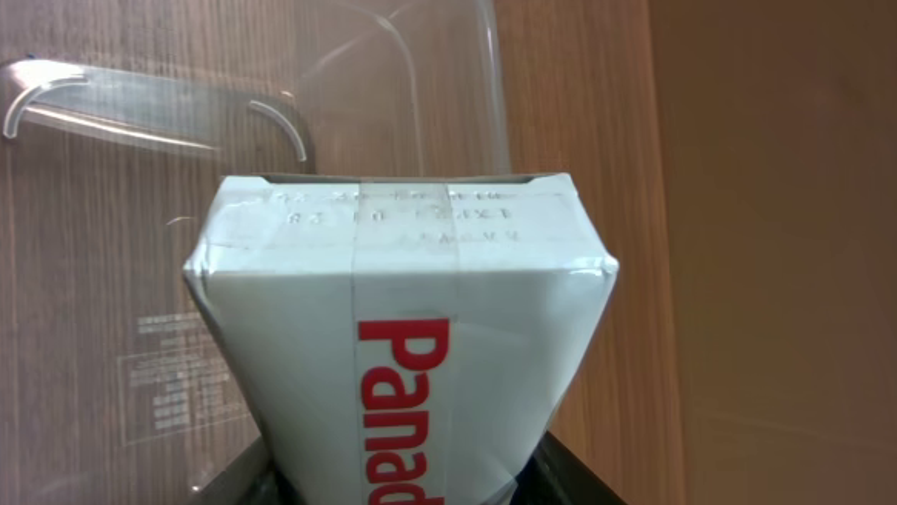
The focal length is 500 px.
Ignoring sideways offset, the container at [126, 88] is ahead of the fingertips along the gripper's axis by 0.11 meters.
The side-to-side move that centers the gripper on the container at [126, 88] is 0.10 meters to the left.
Along the gripper's own axes, the white carton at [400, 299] is offset from the fingertips by 0.00 meters to the left, 0.04 meters up and 0.02 meters back.
In this camera frame, the fingers aim at the container at [126, 88] once they move up.
